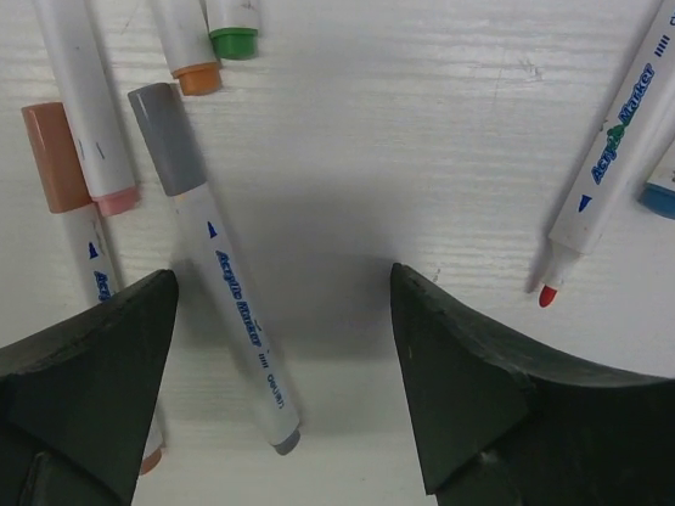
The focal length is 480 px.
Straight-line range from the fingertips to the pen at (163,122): 5.8 cm.
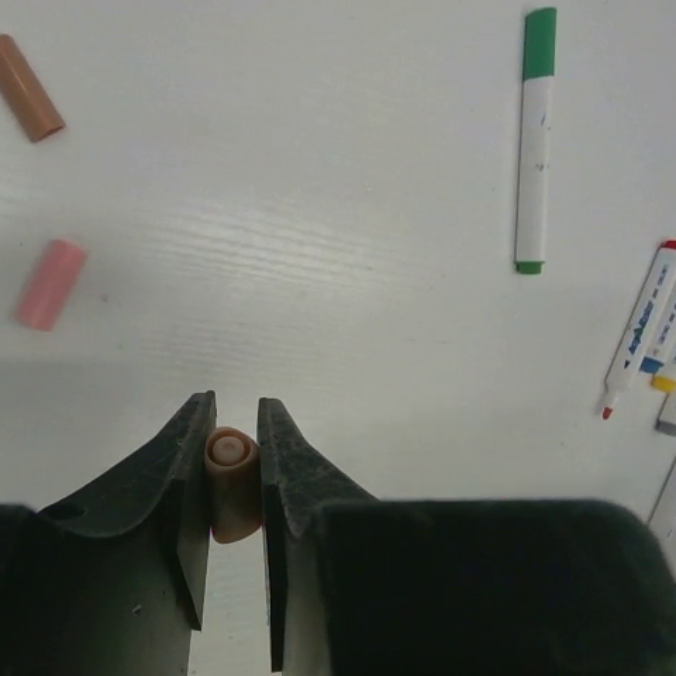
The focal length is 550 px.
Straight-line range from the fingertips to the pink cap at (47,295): 8.2 cm.
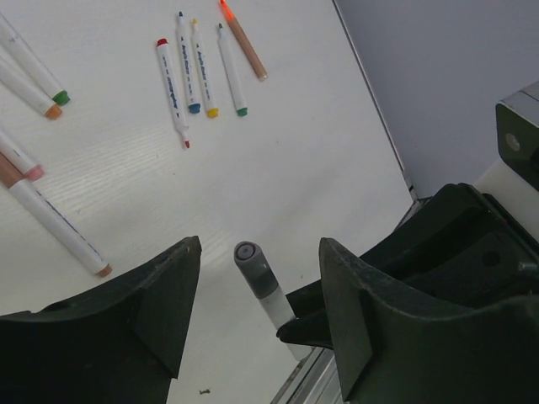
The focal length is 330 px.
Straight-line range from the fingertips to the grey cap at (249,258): 0.8 cm.
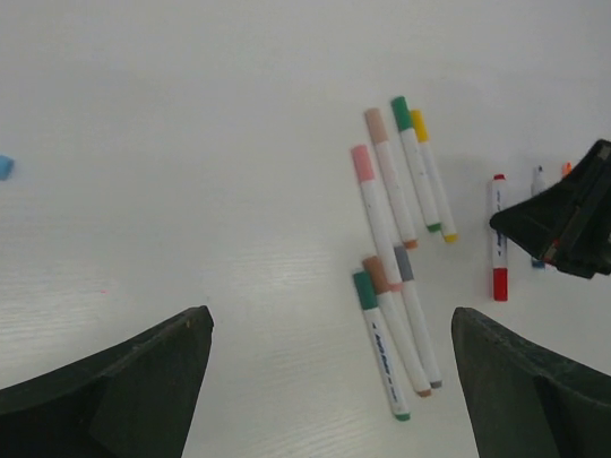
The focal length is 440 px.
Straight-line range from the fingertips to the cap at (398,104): 28.5 cm.
